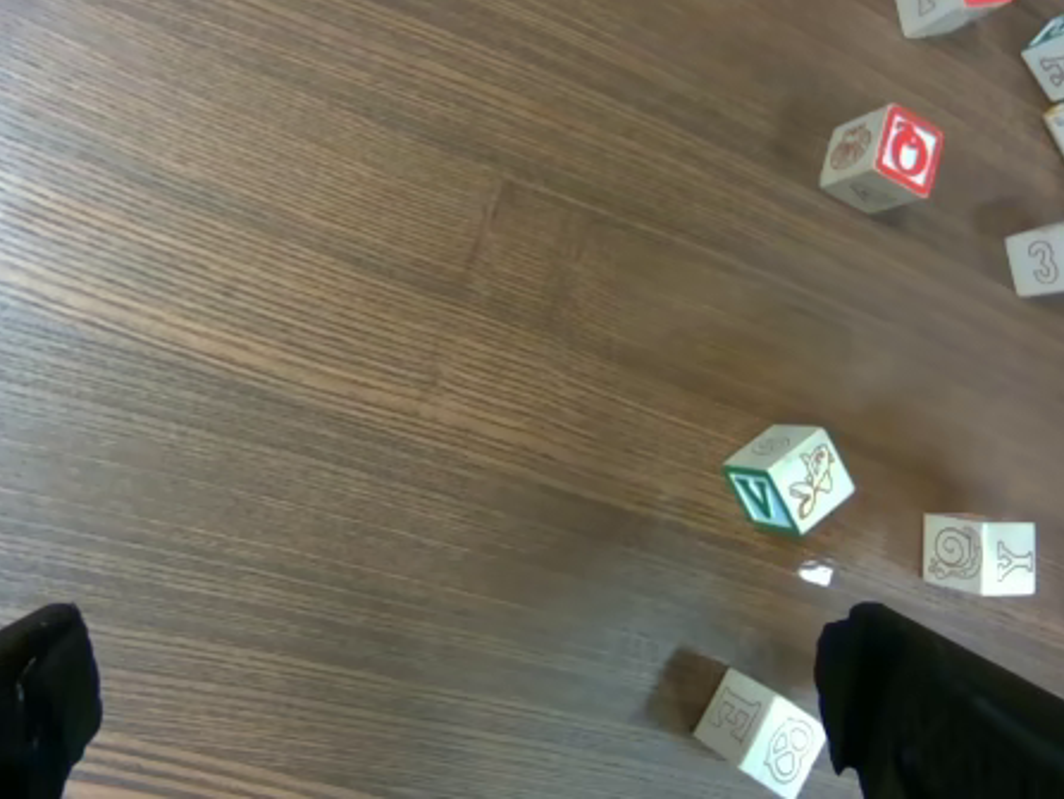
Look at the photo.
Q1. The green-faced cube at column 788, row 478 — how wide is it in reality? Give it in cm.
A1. About 4.0 cm across.

